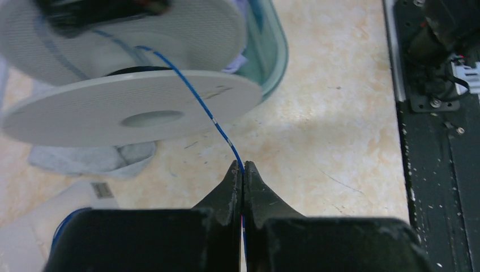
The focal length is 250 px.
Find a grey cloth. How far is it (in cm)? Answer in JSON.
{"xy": [119, 161], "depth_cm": 39.3}
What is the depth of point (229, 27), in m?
0.19
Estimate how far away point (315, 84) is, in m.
0.41
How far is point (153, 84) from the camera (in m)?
0.14
